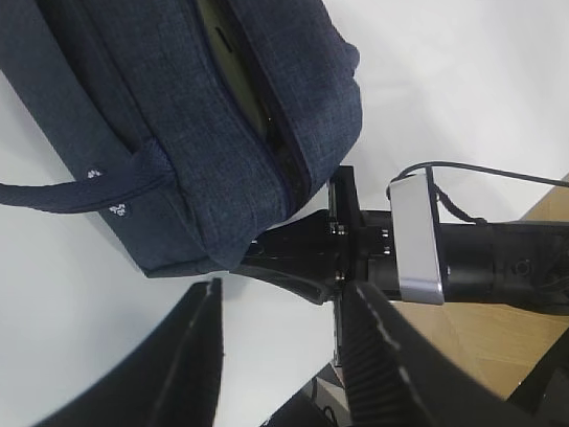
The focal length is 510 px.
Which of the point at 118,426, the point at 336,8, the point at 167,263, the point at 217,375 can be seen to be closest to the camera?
the point at 118,426

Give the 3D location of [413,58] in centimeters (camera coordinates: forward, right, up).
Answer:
(52.2, 13.2, 15.9)

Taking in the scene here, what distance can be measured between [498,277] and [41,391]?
318mm

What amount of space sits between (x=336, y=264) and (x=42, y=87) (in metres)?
0.205

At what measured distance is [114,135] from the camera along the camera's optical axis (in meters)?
0.275

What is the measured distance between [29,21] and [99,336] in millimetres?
229

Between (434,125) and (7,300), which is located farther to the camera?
(434,125)

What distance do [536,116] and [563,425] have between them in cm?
32.8

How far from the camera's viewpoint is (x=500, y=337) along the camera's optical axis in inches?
59.68

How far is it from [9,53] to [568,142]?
0.572m

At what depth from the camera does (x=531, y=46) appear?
1.926 ft

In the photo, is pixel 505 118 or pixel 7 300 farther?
pixel 505 118

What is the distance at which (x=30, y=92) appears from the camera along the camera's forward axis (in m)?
0.323

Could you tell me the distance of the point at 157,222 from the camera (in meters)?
0.304

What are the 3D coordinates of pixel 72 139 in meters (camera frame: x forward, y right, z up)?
(0.312, -0.129, 0.045)

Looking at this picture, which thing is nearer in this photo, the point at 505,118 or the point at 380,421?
the point at 380,421

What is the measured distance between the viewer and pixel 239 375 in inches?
17.05

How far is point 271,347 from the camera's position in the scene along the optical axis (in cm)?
44.5

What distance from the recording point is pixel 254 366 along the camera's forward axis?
1.438 feet

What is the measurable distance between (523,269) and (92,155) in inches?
9.83

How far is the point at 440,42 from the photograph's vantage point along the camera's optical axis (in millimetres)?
537

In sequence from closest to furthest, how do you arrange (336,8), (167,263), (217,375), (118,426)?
(118,426)
(217,375)
(167,263)
(336,8)

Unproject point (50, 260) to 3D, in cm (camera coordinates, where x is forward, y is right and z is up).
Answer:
(38.2, -17.3, -3.4)
